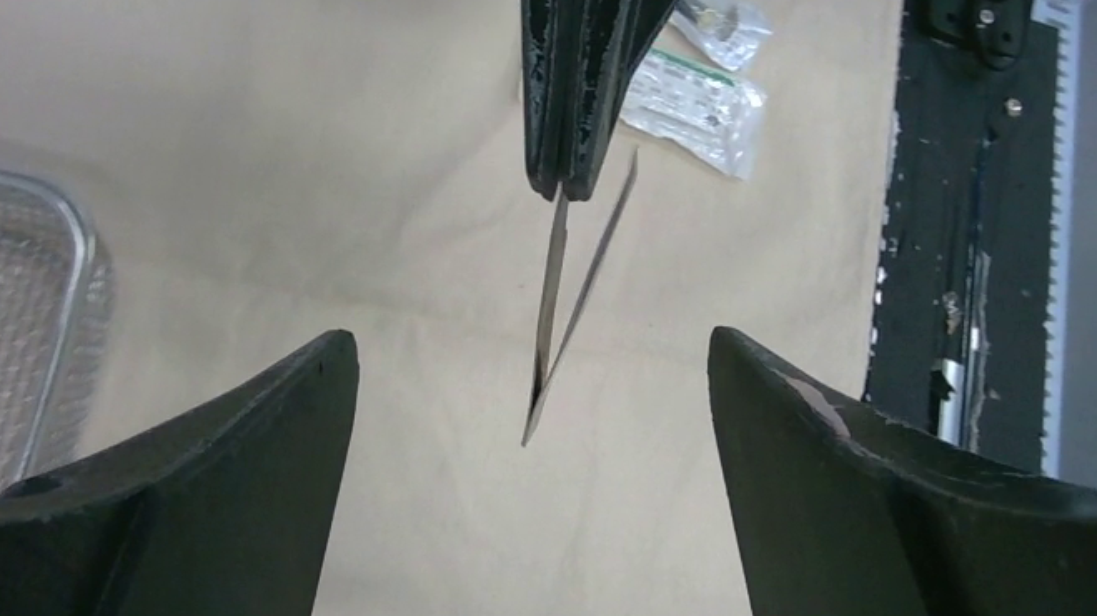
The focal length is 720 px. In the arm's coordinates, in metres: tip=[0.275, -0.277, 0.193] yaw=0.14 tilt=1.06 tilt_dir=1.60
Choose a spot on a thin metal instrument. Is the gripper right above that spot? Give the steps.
Thin metal instrument: pixel (545, 363)
Where the gripper would land: (455, 364)
Gap right in the image: about 0.040 m
Gap up in the image: about 0.000 m
Image right, in the arm's axes = (cos(yaw), sin(yaw)) = (cos(0.14), sin(0.14)) = (0.990, 0.140)
Image up, in the arm's axes = (-sin(yaw), cos(yaw)) = (-0.140, 0.990)
Move = gap right * image right + gap up * image up = 0.040 * (0.990, 0.140) + 0.000 * (-0.140, 0.990) = (0.040, 0.006) m
Goal = tip + move = (0.275, -0.277) + (0.040, 0.006) = (0.315, -0.271) m
Length of the move = sqrt(0.040^2 + 0.006^2) = 0.040 m
Lined up (within 0.02 m)? 0.040 >= 0.02, so no
